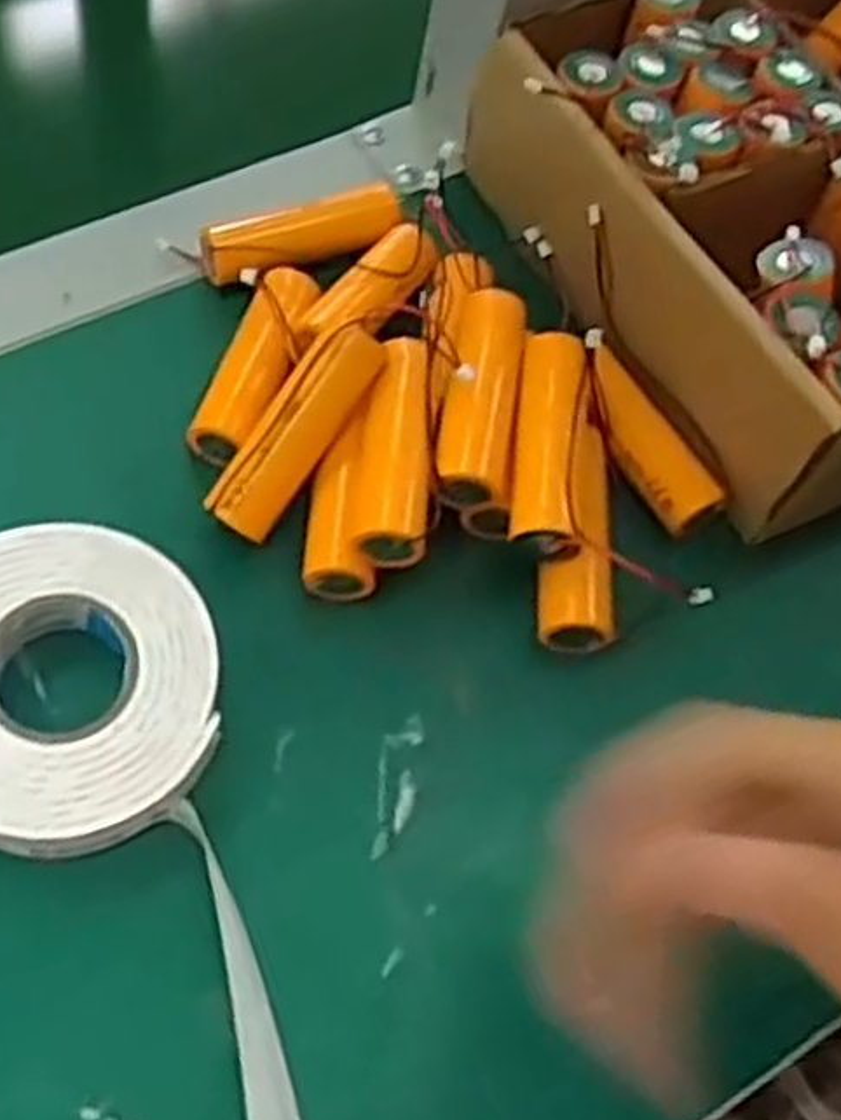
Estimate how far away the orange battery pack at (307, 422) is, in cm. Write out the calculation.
Opposite edges: (366, 332), (228, 530)
Actual size ~ 7.4 cm
Apparent size = sqrt((366 - 228)**2 + (530 - 332)**2) = 241 px
Focal length ~ 1220 px
Distance from the camera = focal length * actual size / apparent size = 1220 * 7.4 / 241 = 37.5 cm
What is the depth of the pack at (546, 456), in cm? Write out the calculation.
Opposite edges: (560, 331), (543, 554)
Actual size ~ 6.9 cm
Apparent size = sqrt((560 - 543)**2 + (554 - 331)**2) = 224 px
Distance from the camera = focal length * actual size / apparent size = 1220 * 6.9 / 224 = 37.6 cm
